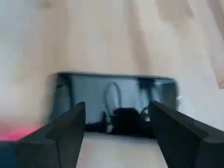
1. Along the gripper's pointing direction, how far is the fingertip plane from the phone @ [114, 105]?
Around 6.3 centimetres
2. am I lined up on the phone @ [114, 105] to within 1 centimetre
No
